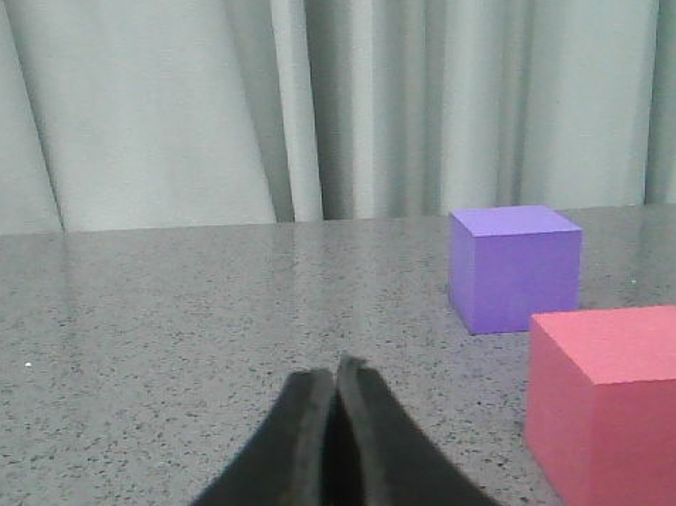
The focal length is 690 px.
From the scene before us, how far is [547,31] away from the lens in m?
0.64

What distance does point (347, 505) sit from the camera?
9.5 cm

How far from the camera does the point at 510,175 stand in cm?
69.4

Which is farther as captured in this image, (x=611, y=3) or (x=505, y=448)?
(x=611, y=3)

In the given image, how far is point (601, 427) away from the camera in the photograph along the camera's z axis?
23.1 centimetres

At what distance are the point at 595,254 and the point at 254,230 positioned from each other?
293mm

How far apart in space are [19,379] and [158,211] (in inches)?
11.95

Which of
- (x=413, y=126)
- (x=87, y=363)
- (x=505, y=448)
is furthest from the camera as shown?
(x=413, y=126)

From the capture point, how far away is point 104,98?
0.62 metres

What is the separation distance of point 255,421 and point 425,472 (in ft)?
0.82

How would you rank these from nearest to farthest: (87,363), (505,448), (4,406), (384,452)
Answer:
(384,452), (505,448), (4,406), (87,363)

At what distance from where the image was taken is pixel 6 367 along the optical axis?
0.39 m

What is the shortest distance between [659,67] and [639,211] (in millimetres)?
136

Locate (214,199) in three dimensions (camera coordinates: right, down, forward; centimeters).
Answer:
(-11.6, -5.1, 65.4)

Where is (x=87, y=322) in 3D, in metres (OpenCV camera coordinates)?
(-0.160, 0.044, 0.444)

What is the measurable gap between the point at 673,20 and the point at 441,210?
26.7cm

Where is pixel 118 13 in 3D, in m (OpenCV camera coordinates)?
(-0.189, -0.206, 0.599)

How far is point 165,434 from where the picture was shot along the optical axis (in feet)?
1.03

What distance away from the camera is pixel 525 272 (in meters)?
0.39

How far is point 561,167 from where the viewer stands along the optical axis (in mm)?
670

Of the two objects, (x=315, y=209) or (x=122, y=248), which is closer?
(x=122, y=248)

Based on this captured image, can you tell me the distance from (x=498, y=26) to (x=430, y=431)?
43.1 cm

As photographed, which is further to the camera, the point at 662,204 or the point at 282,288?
the point at 662,204
